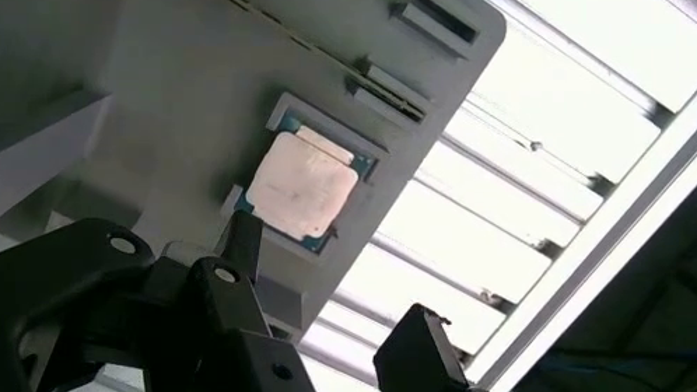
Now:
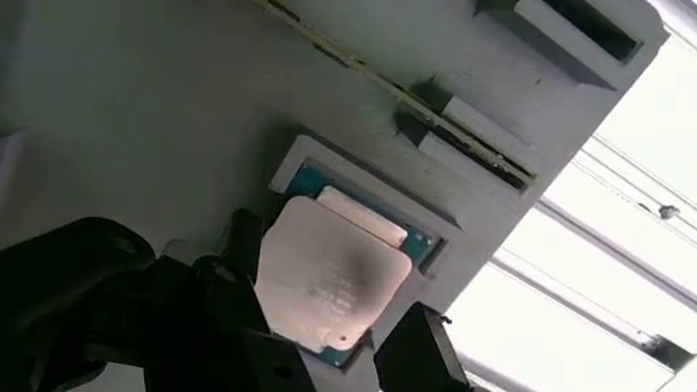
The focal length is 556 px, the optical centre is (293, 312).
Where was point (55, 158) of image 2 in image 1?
[130, 113]
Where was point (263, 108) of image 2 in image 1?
[261, 78]
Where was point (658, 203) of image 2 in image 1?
[529, 140]
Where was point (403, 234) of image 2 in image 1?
[351, 156]
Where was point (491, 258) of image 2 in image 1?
[413, 176]
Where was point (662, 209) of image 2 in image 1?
[532, 144]
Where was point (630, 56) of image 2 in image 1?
[473, 39]
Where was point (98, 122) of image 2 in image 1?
[158, 88]
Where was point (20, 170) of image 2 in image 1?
[107, 120]
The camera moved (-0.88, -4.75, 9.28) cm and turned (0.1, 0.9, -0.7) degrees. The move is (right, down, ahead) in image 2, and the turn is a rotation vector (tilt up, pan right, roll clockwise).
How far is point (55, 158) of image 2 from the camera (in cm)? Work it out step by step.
Match in image 1: (130, 113)
Lens distortion: small
Without the rotation = (130, 113) rotated by (-0.1, -0.9, 0.7) degrees = (123, 111)
Disparity in x = 123 − 55 = 68 px
Pixels from centre = 123 − 293 = -170 px
Depth = (focal length × move right − pixels from centre × move ahead) / disparity = (556 × (-0.88) − (-170) × 9.28) / 68 = (-489.28 − (-1577.6)) / 68 = 1088.32 / 68 = 16.0 cm
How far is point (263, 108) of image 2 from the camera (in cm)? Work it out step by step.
Match in image 1: (261, 78)
Lens distortion: small
Without the rotation = (261, 78) rotated by (-0.1, -0.9, 0.7) degrees = (255, 78)
Disparity in y = 78 − 108 = -30 px
Pixels from centre = 78 − 312 = -234 px
Depth = (focal length × move down − pixels from centre × move ahead) / disparity = (556 × (-4.75) − (-234) × 9.28) / (-30) = (-2641 − (-2171.52)) / (-30) = -469.48 / (-30) = 15.6 cm
